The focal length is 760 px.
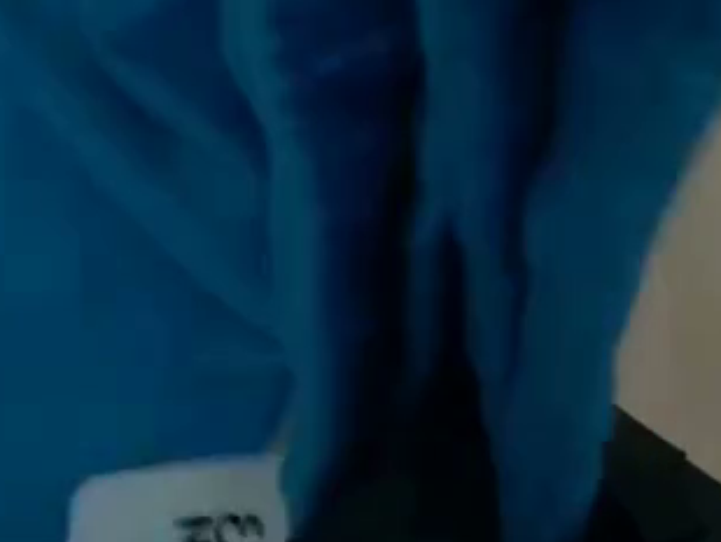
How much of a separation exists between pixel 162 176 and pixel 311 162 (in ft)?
0.15

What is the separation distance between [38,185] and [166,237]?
0.03 m

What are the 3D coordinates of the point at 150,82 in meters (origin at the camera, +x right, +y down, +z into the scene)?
(-0.042, -0.038, 0.161)

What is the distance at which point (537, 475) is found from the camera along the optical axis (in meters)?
0.08

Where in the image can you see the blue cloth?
[432, 311]

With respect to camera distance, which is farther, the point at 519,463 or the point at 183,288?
the point at 183,288

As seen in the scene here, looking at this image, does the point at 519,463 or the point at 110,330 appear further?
the point at 110,330

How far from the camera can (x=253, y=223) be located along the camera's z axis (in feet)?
0.53

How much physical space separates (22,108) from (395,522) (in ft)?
0.45

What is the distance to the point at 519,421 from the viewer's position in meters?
0.08

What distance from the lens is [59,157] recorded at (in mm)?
165

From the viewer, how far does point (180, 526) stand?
0.16 m

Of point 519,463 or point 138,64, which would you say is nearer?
point 519,463

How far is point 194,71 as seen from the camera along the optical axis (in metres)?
0.16

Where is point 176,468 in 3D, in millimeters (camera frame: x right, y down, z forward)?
(-38, 42, 165)

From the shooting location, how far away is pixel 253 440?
16.7 centimetres

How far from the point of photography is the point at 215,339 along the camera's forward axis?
6.59 inches
